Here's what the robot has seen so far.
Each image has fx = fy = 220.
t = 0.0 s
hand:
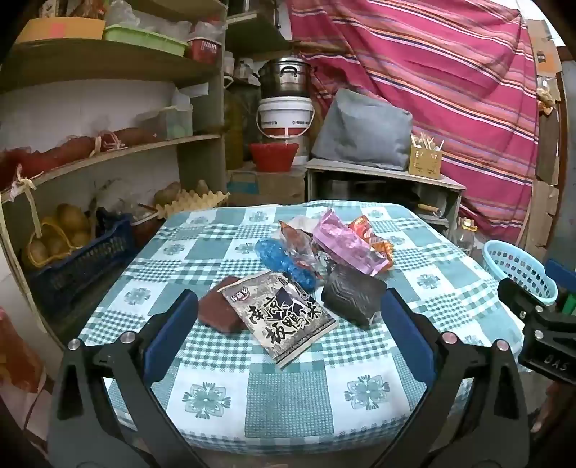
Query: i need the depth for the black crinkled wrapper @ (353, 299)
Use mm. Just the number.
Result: 245
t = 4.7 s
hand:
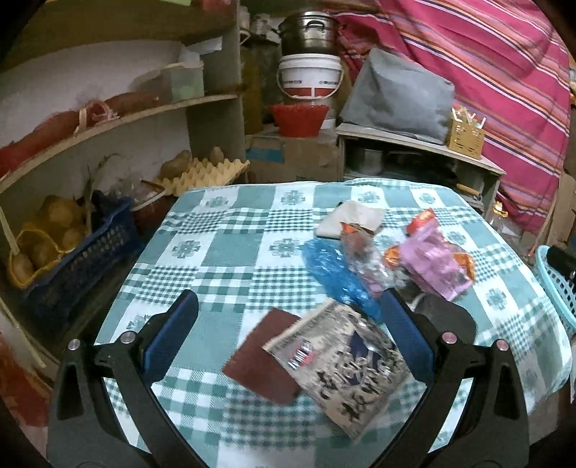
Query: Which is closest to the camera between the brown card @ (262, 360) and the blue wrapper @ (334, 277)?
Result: brown card
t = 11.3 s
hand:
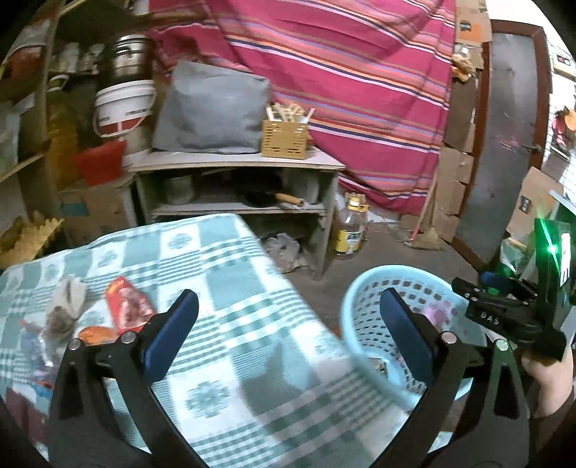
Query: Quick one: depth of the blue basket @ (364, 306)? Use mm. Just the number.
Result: 361
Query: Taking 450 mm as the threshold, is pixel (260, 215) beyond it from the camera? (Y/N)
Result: Y
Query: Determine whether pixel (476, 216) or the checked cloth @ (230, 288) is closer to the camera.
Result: checked cloth @ (230, 288)
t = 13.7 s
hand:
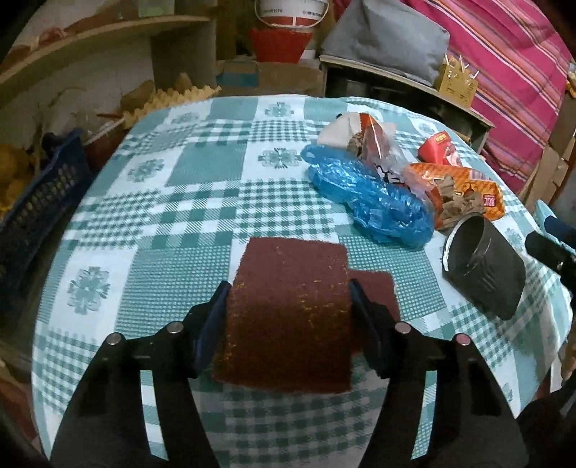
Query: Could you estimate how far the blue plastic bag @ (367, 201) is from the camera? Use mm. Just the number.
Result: 160
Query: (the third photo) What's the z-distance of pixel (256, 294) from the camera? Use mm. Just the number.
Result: 300
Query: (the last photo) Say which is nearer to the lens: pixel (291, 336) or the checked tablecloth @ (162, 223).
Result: pixel (291, 336)
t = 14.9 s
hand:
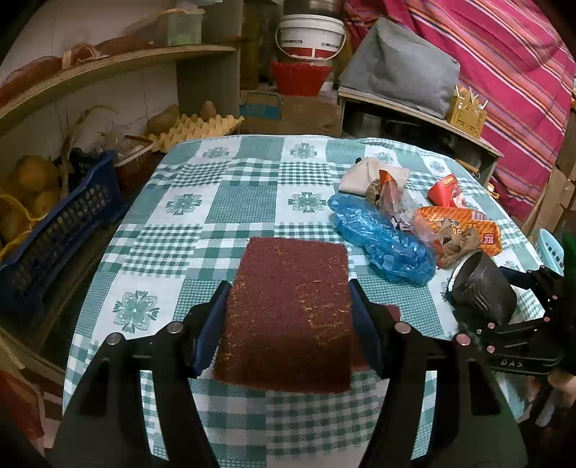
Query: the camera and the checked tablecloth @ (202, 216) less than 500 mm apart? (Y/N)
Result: Y
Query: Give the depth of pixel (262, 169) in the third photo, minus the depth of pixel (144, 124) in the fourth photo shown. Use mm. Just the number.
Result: 664
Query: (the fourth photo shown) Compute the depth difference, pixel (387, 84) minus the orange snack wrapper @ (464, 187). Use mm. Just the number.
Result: 513
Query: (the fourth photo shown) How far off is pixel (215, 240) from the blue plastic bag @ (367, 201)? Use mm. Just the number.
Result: 117
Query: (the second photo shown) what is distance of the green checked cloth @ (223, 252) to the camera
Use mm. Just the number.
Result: 318
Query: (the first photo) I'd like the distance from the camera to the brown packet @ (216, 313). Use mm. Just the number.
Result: 237
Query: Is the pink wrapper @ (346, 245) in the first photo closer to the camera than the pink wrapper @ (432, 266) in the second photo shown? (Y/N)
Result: N
